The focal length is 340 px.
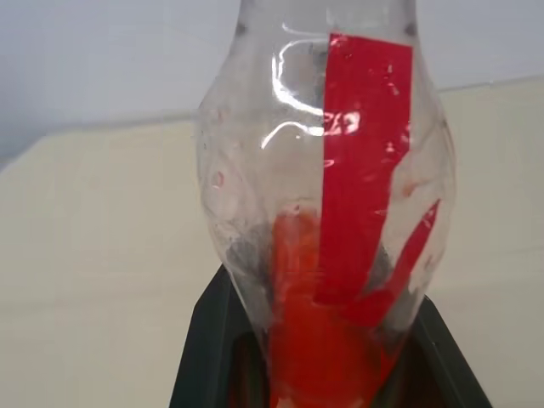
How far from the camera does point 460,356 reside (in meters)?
0.063

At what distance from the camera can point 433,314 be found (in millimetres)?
71

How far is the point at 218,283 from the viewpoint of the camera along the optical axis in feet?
0.237

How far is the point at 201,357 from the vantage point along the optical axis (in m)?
0.059

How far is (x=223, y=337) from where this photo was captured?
6.1cm

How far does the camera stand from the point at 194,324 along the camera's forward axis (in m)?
0.066

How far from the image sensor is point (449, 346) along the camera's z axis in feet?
0.215
